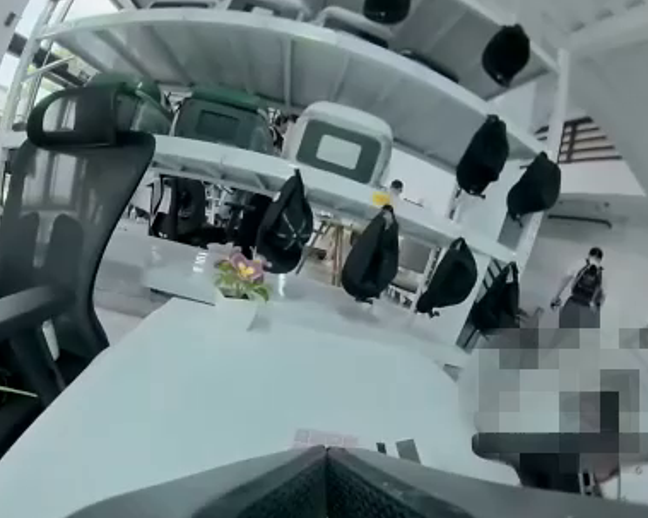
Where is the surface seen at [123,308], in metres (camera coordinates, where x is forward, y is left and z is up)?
(1.245, 1.147, -0.227)

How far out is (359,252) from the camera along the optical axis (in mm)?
690

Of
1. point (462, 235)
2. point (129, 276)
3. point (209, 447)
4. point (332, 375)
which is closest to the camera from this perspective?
point (209, 447)

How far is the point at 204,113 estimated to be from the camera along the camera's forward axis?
2.482 ft

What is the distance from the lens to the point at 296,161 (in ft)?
2.555

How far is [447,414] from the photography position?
0.350 m

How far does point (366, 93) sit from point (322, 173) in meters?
0.491

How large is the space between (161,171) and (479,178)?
1350mm

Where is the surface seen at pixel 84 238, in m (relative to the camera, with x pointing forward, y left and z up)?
(0.481, 0.545, 0.080)

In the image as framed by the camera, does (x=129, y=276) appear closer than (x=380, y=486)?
No

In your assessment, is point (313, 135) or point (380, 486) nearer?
point (380, 486)

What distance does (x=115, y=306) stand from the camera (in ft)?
4.034

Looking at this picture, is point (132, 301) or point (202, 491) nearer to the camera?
point (202, 491)

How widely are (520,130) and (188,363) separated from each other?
1.140 meters

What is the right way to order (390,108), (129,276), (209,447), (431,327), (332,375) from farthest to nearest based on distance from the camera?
1. (431,327)
2. (390,108)
3. (129,276)
4. (332,375)
5. (209,447)

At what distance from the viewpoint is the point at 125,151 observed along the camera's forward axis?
535mm

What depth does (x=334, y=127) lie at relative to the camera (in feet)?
2.543

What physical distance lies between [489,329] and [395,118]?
91.1cm

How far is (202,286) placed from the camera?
715 millimetres

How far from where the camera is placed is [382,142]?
2.564 ft

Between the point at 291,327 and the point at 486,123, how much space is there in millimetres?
824

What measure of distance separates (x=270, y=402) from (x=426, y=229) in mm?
726

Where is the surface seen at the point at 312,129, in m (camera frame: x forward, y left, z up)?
(0.774, 0.034, 0.392)
